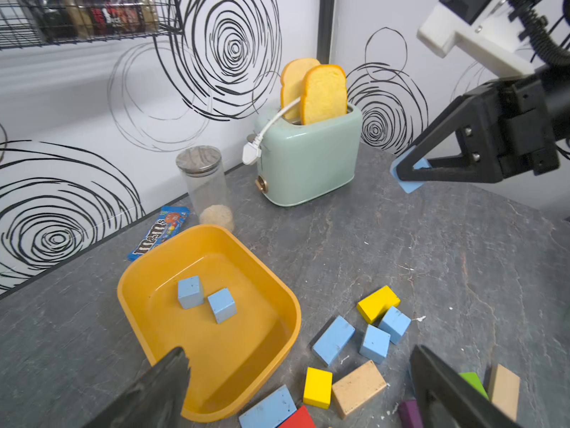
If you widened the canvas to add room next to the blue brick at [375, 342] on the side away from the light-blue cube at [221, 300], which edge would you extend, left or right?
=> Right.
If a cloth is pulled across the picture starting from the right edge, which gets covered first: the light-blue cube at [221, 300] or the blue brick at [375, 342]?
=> The blue brick.
